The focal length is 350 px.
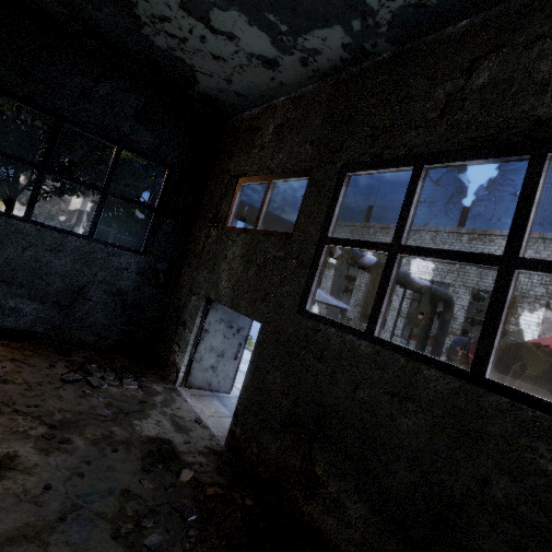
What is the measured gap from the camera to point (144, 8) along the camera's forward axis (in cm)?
589

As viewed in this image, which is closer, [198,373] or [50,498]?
[50,498]

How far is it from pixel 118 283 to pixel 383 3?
7.74m

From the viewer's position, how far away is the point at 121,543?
358 cm

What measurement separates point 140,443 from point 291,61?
696 cm

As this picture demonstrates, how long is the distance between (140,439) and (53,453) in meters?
1.26

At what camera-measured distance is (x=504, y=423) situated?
3205 millimetres

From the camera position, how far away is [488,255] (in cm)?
366

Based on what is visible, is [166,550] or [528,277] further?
[528,277]

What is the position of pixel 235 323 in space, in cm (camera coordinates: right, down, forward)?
(-100, 113, 850)

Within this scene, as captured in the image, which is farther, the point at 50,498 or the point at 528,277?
the point at 528,277

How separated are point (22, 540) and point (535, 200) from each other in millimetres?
5810

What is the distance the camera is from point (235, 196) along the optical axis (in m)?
8.21

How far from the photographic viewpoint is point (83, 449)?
4.79m

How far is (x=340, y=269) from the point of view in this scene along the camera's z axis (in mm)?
12573

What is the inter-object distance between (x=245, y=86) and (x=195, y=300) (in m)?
5.01

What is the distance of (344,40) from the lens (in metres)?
5.40

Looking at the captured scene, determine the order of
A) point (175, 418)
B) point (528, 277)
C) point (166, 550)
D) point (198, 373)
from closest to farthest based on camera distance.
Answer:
point (166, 550) < point (175, 418) < point (198, 373) < point (528, 277)

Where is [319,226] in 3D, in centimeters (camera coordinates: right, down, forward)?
(69, -80, 564)

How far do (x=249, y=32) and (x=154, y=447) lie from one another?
6.94 m

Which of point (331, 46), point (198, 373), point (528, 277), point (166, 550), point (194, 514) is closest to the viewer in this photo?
point (166, 550)

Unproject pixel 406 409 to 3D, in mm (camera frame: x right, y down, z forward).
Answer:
(1392, 1432, 3892)

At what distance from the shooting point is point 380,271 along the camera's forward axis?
16.1m
